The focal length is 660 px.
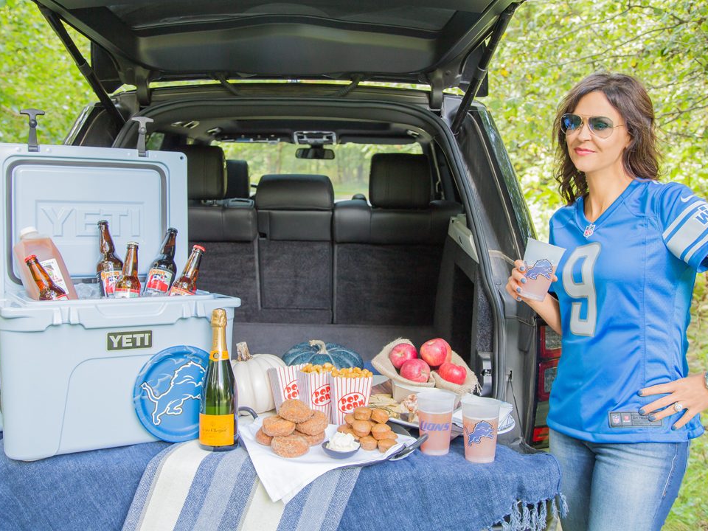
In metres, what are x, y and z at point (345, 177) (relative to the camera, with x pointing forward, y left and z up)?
(13.02, 0.17, 1.74)

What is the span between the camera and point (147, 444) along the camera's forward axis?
1.65 m

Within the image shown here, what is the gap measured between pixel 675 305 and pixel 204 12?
1.55 m

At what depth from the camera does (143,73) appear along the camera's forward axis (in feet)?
7.79

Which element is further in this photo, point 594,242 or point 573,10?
point 573,10

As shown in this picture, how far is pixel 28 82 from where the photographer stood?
626 cm

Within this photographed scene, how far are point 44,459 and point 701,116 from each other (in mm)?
5527

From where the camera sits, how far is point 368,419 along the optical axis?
165cm

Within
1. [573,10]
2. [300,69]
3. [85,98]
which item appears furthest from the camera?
[85,98]

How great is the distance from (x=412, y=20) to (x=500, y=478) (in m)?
1.40

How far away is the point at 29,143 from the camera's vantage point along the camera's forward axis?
1.86m

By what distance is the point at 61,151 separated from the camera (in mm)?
1908

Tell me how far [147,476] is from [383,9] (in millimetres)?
1451

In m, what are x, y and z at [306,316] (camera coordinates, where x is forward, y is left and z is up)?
(3.46, 0.25, -0.27)

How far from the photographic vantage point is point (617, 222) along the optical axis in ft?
5.19

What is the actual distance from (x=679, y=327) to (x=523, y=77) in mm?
5540

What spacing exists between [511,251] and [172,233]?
1077mm

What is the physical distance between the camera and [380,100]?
246cm

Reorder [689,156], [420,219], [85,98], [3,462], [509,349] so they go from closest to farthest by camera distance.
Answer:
[3,462], [509,349], [420,219], [689,156], [85,98]

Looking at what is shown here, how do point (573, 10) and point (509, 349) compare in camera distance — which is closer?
point (509, 349)

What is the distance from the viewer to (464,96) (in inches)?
90.5

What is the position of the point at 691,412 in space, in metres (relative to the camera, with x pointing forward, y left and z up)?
(1.53, -0.78, -0.34)

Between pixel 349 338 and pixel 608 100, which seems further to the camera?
pixel 349 338
